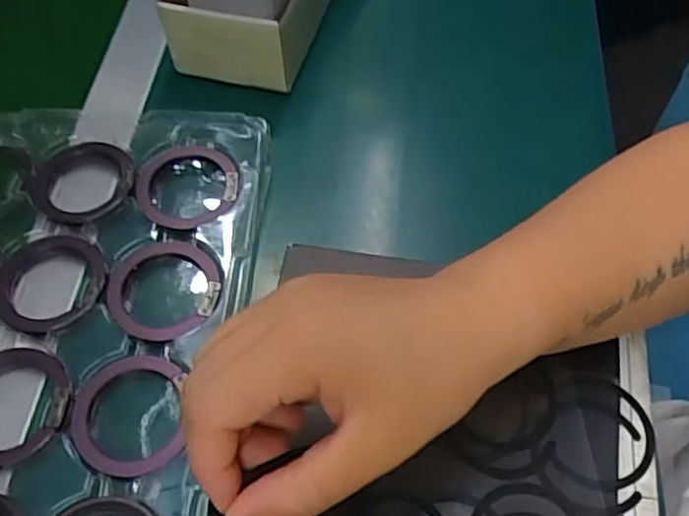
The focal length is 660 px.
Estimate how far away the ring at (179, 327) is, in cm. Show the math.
Opposite edges: (106, 291), (220, 291)
Real size: about 6.1 cm
Apparent size = 220 - 106 = 114 px
Depth = focal length * real size / apparent size = 660 * 6.1 / 114 = 35.3 cm
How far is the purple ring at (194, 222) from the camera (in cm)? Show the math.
Opposite edges: (135, 187), (239, 187)
Real size: about 6.0 cm
Apparent size = 239 - 135 = 104 px
Depth = focal length * real size / apparent size = 660 * 6.0 / 104 = 38.1 cm
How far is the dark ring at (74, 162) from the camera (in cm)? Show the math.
Opposite edges: (30, 183), (133, 183)
Real size: about 6.0 cm
Apparent size = 133 - 30 = 103 px
Depth = focal length * real size / apparent size = 660 * 6.0 / 103 = 38.4 cm
